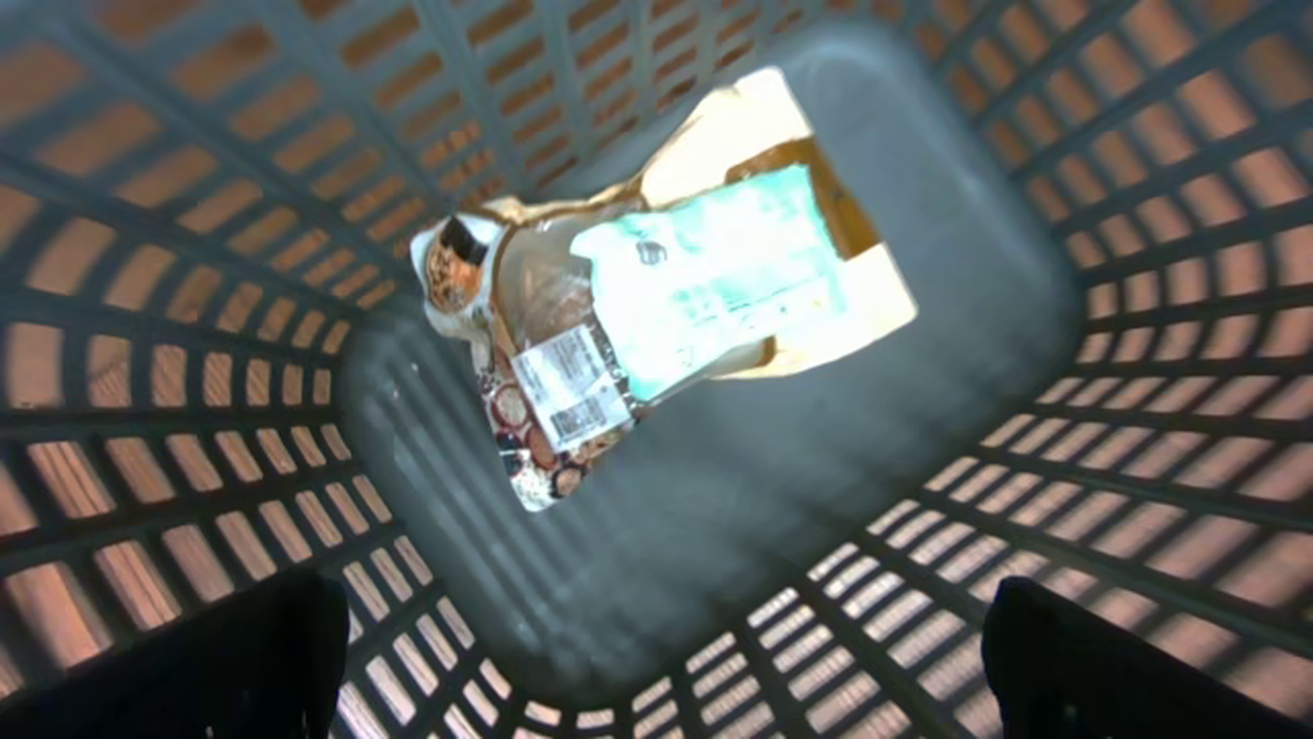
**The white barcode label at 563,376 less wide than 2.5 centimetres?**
No

